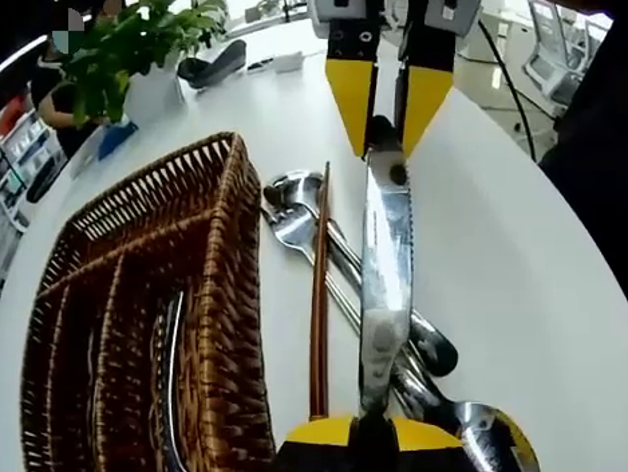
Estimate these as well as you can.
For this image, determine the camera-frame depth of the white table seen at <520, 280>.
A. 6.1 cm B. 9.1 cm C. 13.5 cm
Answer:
C. 13.5 cm
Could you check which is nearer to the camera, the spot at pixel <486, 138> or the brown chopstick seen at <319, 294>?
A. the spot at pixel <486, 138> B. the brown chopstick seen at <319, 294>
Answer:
B. the brown chopstick seen at <319, 294>
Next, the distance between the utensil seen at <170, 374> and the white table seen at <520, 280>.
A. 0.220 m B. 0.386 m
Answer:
A. 0.220 m
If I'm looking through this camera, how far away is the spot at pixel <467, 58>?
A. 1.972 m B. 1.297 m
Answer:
A. 1.972 m
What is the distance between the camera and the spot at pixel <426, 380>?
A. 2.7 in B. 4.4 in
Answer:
B. 4.4 in
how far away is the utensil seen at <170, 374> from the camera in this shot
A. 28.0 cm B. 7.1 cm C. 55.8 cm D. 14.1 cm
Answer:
D. 14.1 cm
